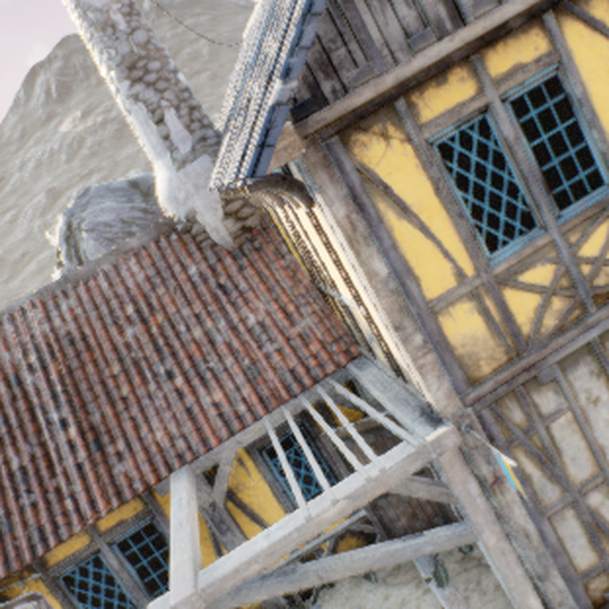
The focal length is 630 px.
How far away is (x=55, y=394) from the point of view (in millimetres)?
9095

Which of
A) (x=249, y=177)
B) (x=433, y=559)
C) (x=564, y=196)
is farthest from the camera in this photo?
(x=433, y=559)

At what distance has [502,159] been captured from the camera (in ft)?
18.9

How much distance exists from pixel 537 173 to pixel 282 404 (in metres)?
4.44

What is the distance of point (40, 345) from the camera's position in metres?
9.53

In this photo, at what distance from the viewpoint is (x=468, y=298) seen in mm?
5910

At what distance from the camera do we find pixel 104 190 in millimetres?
18378

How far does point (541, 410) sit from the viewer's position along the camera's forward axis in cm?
630

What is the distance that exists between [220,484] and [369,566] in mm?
3038

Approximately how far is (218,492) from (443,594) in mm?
3210

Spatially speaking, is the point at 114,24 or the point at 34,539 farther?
the point at 114,24

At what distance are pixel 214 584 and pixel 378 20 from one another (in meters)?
5.16

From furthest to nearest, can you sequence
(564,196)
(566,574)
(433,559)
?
(433,559) → (566,574) → (564,196)

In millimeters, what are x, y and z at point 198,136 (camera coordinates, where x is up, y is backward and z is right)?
(2659, -9693, -1671)

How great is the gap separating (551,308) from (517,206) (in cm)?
105

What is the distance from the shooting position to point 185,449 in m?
8.43

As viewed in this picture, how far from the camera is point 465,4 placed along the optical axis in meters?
5.16

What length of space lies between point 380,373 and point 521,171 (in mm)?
3070

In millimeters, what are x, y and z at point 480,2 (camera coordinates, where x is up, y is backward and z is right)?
(2507, -5169, 1452)

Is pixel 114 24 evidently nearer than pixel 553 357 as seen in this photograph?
No

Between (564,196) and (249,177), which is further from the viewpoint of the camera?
(564,196)

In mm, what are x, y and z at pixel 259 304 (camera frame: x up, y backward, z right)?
(18, -9298, -683)

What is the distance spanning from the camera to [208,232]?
9.83m
